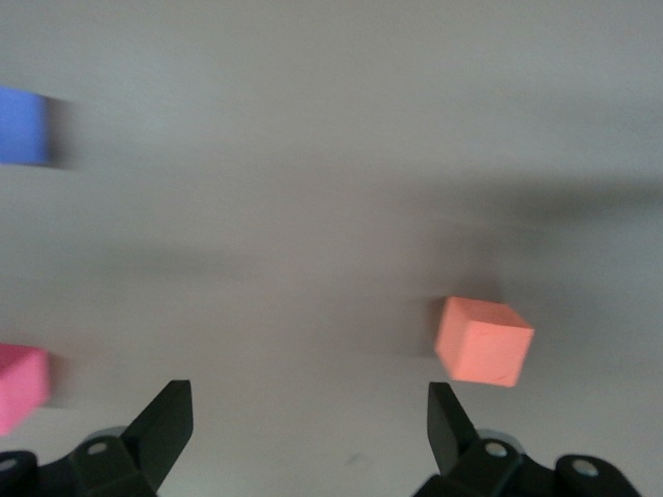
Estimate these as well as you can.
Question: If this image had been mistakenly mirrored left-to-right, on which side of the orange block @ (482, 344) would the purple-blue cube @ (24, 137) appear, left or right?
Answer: right

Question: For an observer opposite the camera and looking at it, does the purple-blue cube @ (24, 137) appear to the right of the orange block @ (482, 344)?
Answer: yes

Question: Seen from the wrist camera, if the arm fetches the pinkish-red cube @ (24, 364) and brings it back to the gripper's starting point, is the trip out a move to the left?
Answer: yes

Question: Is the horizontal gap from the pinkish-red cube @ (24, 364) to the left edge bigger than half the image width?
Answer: no

